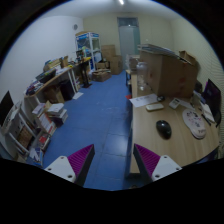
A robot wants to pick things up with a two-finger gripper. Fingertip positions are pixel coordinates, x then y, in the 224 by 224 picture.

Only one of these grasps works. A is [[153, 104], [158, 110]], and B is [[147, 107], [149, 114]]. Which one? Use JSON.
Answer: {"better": "A", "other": "finger_hits_object"}

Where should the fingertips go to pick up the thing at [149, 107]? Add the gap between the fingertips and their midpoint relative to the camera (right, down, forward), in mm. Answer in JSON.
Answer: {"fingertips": [[154, 103], [158, 112]], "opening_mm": 78, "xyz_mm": [266, -24, 481]}

